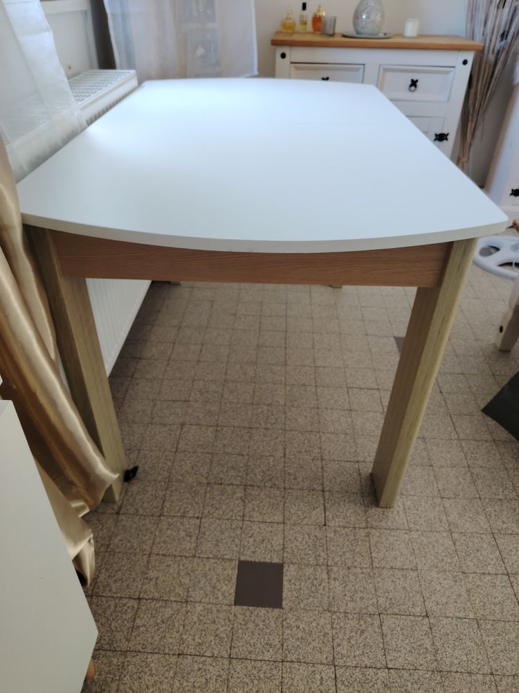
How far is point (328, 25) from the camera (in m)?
2.260
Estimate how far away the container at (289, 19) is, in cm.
239.5
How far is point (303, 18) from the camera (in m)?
2.490
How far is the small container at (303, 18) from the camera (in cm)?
250.9
